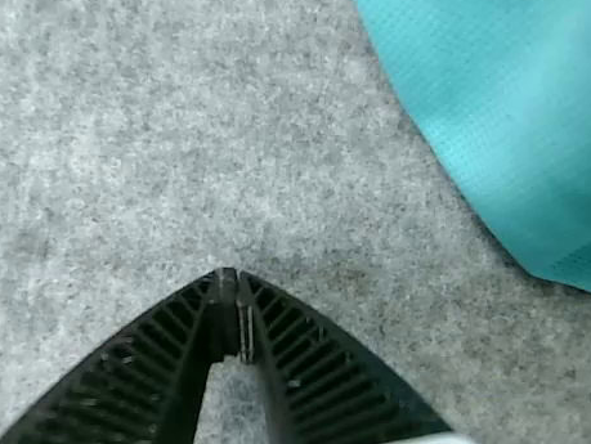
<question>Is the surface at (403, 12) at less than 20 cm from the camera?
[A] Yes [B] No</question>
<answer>[A] Yes</answer>
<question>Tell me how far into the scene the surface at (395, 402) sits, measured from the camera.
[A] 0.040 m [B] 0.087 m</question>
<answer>[B] 0.087 m</answer>
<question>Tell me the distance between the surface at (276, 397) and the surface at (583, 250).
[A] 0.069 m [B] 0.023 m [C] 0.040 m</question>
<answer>[A] 0.069 m</answer>
